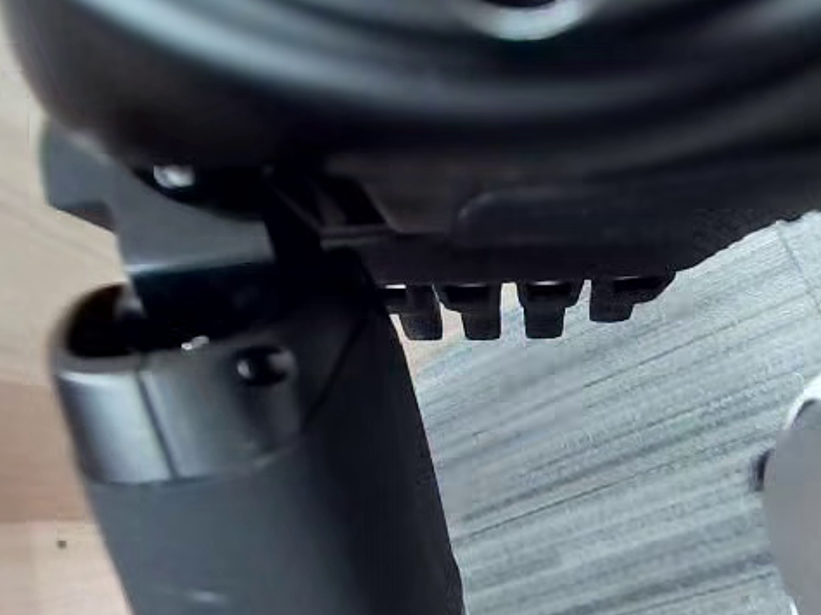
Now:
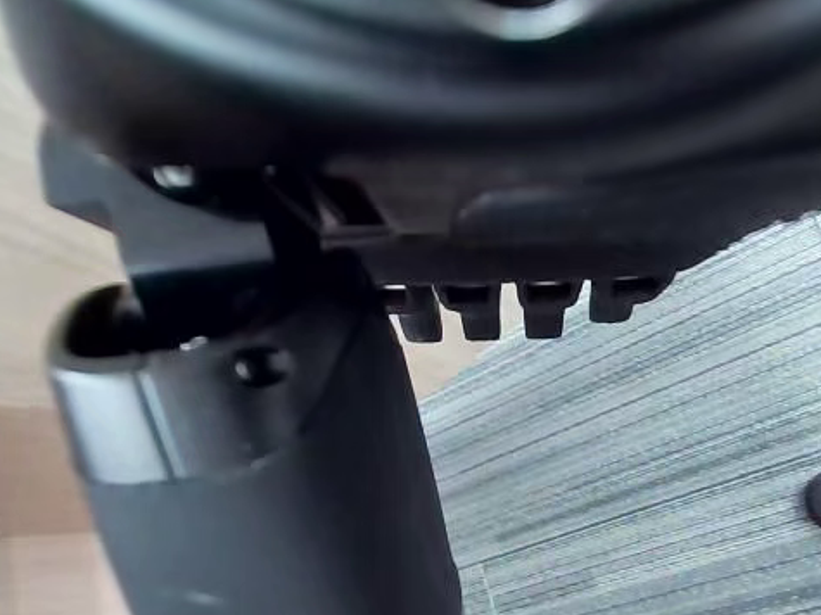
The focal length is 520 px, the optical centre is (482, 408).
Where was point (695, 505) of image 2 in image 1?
[655, 481]
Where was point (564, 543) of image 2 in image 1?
[528, 521]
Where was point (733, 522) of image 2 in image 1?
[691, 496]
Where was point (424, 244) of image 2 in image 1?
on the gripper
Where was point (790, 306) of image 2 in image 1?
[744, 290]
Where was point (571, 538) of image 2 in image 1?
[535, 516]
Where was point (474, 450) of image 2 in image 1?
[440, 431]
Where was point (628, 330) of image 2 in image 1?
hidden
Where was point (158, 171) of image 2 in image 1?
on the gripper
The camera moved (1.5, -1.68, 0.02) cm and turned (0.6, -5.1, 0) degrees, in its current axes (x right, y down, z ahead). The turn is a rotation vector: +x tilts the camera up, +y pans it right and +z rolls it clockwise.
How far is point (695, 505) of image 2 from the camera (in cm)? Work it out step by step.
In image 1: (655, 481)
Lens distortion: small
With the camera's turn undone = (655, 481) rotated by (-0.6, 5.1, 0) degrees = (708, 489)
Parallax in y = 489 - 505 = -16 px
Pixels from centre = 489 - 408 = 81 px
Depth = (focal length * move down - pixels from centre * move ahead) / parallax = (520 * (-1.68) - 81 * 0.02) / (-16) = (-873.6 - 1.62) / (-16) = -875.22 / (-16) = 54.7 cm
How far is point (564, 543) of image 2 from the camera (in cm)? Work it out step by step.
In image 1: (528, 521)
Lens distortion: small
With the camera's turn undone = (528, 521) rotated by (-0.6, 5.1, 0) degrees = (575, 528)
Parallax in y = 528 - 543 = -15 px
Pixels from centre = 528 - 408 = 120 px
Depth = (focal length * move down - pixels from centre * move ahead) / parallax = (520 * (-1.68) - 120 * 0.02) / (-15) = (-873.6 - 2.4) / (-15) = -876 / (-15) = 58.4 cm
